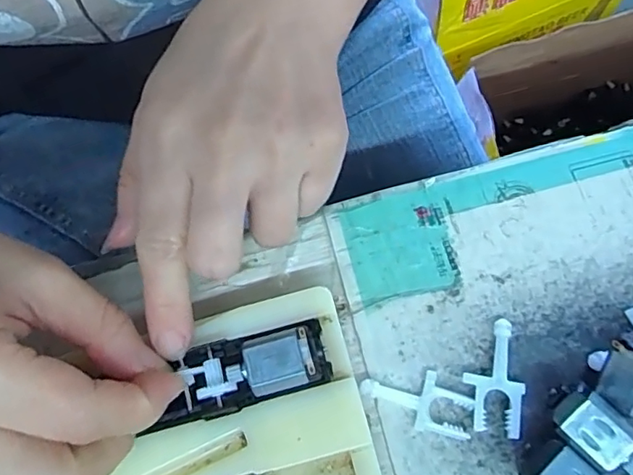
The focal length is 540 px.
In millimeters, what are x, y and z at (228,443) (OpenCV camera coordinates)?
(-30, 70, 184)

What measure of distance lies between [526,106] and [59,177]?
60.9cm

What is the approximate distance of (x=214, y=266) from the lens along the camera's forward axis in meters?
0.177

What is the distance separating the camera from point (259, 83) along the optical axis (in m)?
0.176

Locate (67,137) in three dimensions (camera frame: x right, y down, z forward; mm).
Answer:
(-134, -53, 290)

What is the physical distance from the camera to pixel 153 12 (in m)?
0.220

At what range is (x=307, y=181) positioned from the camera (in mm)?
190

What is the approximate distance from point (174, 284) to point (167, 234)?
0.017 metres

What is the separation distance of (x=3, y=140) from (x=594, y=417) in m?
0.299

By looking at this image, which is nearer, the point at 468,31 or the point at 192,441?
the point at 192,441

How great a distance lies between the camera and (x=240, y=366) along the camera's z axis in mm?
188

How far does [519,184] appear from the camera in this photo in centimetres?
22.3

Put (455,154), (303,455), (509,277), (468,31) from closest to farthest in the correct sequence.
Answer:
1. (303,455)
2. (509,277)
3. (455,154)
4. (468,31)

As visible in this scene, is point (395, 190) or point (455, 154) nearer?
point (395, 190)

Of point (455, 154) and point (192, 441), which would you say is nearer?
point (192, 441)

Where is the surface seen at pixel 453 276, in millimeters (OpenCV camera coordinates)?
(55, 16, 215)

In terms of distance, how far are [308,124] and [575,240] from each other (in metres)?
0.118

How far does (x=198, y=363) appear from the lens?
19.1cm

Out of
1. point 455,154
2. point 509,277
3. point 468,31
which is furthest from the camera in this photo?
point 468,31

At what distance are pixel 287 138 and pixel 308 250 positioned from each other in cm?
6.0

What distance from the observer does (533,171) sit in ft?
0.737

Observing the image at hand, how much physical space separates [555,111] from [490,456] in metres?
0.607

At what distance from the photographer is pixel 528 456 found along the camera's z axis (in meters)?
0.185
